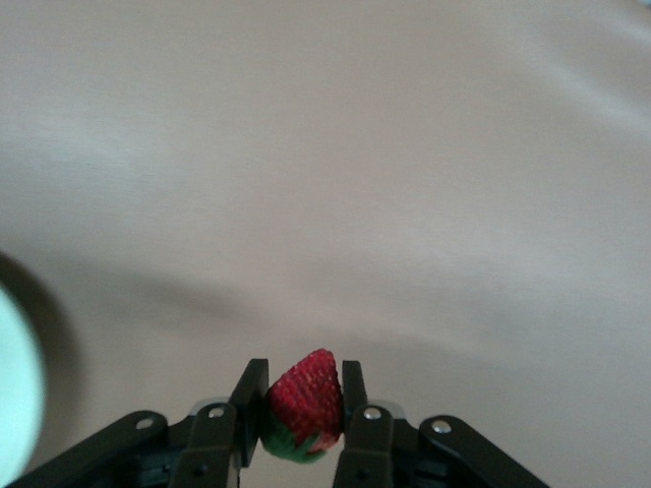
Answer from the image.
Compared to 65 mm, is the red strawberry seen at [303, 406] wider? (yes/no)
No.
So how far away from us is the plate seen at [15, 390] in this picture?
248 mm.
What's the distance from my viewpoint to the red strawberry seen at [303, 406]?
127 mm.
